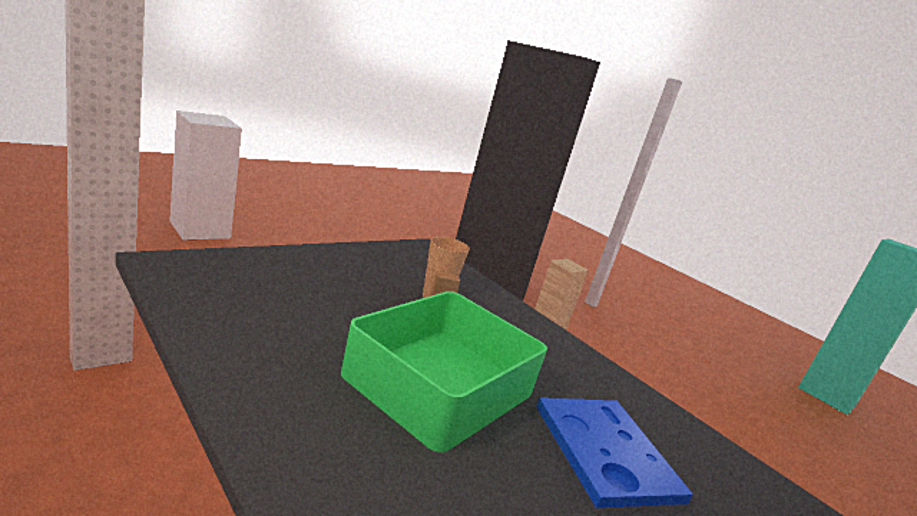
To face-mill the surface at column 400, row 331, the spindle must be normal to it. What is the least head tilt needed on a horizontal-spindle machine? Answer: ~0 degrees
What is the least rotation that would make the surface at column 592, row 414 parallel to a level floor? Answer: ~0 degrees
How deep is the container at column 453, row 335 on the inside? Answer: ~3 inches
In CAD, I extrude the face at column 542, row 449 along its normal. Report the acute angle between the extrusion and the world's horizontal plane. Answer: ~90 degrees
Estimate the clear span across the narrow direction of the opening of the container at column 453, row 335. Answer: ~8 inches
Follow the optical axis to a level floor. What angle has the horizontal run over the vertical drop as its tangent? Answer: ~70 degrees
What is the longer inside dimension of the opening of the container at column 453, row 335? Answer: ~10 inches
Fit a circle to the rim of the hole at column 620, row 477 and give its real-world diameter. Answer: ~2 inches
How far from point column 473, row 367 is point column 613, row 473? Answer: ~11 inches
